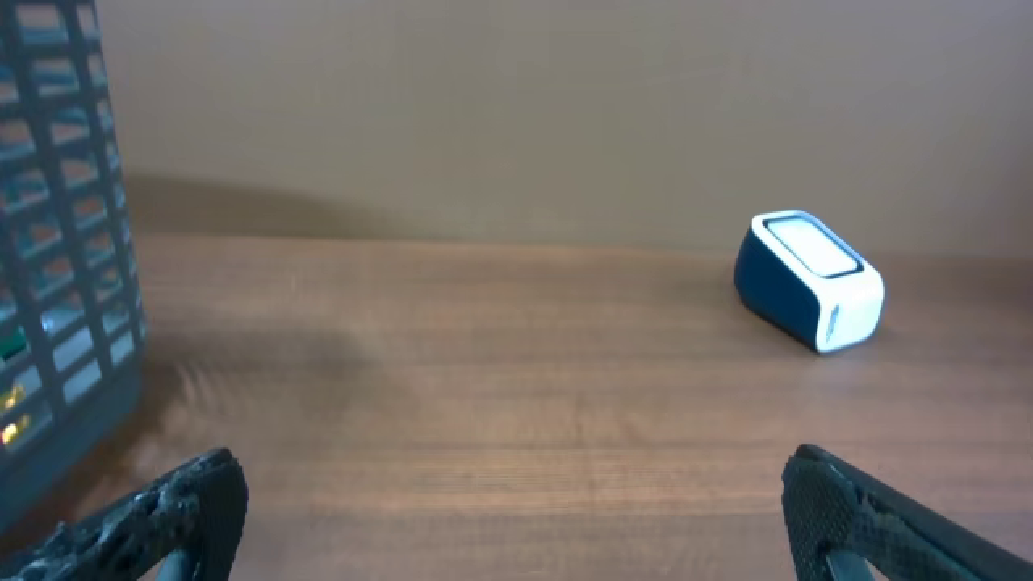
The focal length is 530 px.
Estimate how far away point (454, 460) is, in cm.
32.8
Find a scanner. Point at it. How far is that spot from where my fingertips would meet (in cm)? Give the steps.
Where the fingertips would meet: pixel (512, 476), depth ~ 9.5 cm
Scanner: pixel (811, 281), depth ~ 44.8 cm
Ahead = object depth - fingertip depth = 44.8 - 9.5 = 35.3 cm
Right of the fingertips ~ 25.4 cm
Down from the fingertips ~ -4.2 cm
Total distance = sqrt(ahead**2 + right**2 + down**2) = sqrt(35.3**2 + 25.4**2 + (-4.2)**2) = 43.7 cm
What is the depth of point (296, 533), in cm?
27.5
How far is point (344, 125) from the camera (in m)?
0.564
